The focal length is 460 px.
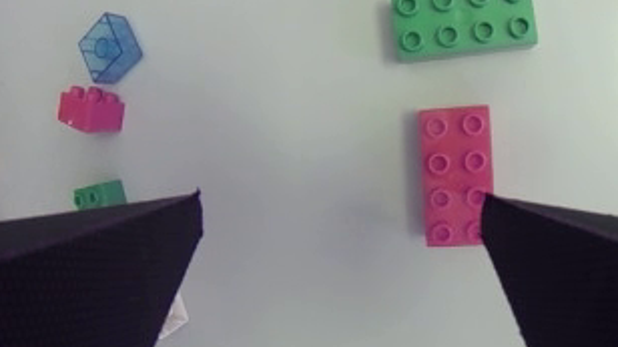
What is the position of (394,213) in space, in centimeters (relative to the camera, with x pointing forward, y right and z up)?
(22.4, 4.2, -2.0)

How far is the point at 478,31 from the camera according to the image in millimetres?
179

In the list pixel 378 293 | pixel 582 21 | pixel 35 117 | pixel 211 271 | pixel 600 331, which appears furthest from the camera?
pixel 35 117

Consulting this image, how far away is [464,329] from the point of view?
22.1 centimetres

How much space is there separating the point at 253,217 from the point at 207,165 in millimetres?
40

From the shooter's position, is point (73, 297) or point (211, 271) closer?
point (73, 297)

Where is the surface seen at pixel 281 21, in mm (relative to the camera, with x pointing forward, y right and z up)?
(230, -15, 79)

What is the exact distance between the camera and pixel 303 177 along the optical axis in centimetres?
23.9

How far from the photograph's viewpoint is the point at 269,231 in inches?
9.88

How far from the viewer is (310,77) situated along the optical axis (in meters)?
0.229

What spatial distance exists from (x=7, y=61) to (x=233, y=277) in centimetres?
27.0

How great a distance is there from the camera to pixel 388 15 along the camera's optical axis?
210 mm

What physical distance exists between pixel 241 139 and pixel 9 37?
25.2cm

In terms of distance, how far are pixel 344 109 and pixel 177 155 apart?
0.106 meters

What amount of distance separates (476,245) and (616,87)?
10.2 centimetres

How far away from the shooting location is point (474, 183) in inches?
7.47

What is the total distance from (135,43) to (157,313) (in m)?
0.211

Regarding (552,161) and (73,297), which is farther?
(552,161)

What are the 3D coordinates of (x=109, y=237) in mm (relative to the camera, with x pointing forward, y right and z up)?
(75, -35, -12)

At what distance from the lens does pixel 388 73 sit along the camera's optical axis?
215 mm

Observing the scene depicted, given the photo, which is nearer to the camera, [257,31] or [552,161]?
[552,161]

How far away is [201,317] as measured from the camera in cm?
27.9

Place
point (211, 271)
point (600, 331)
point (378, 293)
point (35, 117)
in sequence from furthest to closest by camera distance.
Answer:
point (35, 117), point (211, 271), point (378, 293), point (600, 331)
